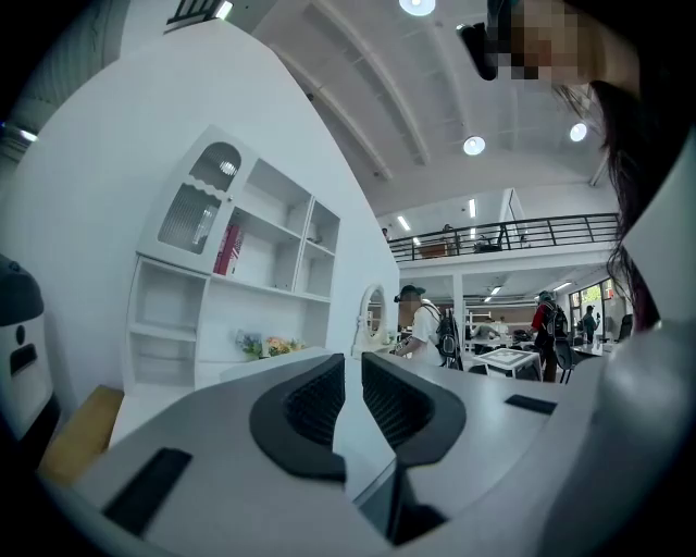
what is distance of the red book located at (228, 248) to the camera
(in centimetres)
65.4 cm from the camera.

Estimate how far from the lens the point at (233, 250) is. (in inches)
26.4 in.

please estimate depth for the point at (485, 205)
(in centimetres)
I'd estimate 444.3 cm.

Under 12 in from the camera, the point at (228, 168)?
No.

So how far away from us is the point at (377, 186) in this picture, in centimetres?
533.9 cm.

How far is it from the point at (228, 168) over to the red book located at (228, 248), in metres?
~0.378 m

